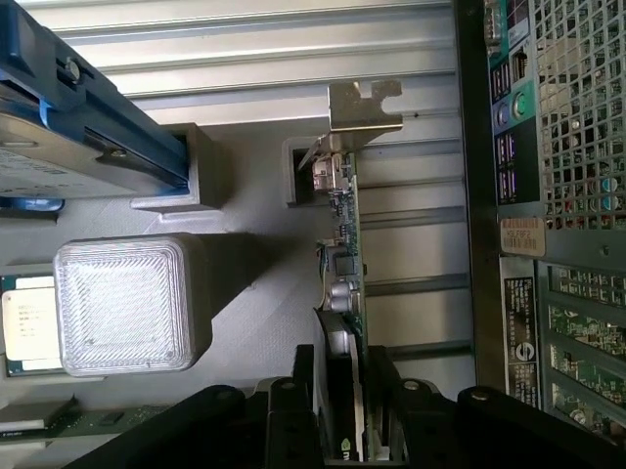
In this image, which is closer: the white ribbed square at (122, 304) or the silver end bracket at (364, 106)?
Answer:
white ribbed square
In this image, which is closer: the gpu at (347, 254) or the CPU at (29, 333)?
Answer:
gpu
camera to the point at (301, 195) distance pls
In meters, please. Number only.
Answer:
0.189
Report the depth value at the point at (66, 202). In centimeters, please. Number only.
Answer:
21.5
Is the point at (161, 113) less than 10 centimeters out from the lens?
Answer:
no
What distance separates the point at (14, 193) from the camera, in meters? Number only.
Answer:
0.183
